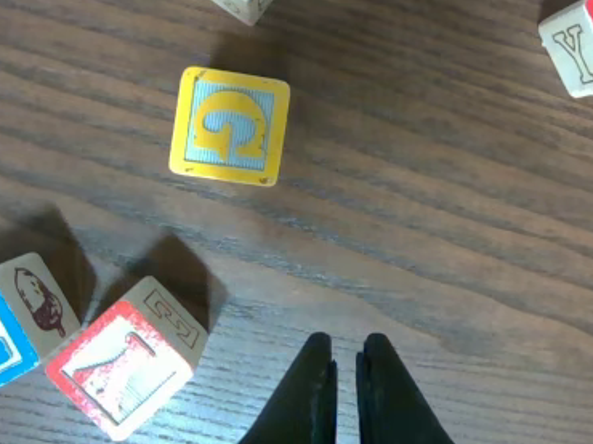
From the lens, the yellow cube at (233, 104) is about 14 centimetres away.
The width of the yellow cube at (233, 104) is 3 centimetres.
